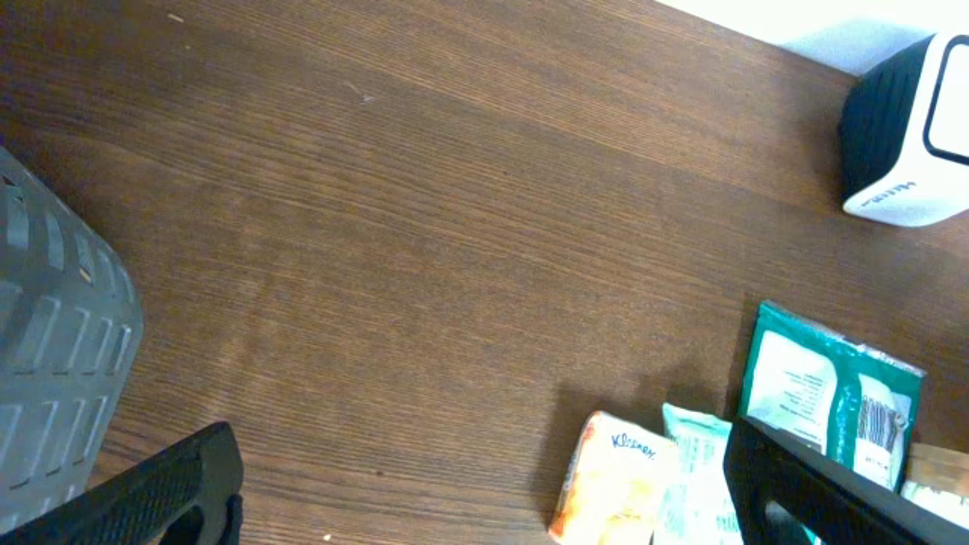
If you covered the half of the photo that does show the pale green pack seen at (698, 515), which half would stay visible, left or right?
Left
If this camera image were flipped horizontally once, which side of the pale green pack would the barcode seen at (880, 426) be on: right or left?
Left
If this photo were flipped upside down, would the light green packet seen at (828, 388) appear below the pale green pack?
Yes
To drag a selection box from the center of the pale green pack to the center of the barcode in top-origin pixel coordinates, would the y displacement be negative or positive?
Negative
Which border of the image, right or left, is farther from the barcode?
Left
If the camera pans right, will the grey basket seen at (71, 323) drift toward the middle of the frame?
No
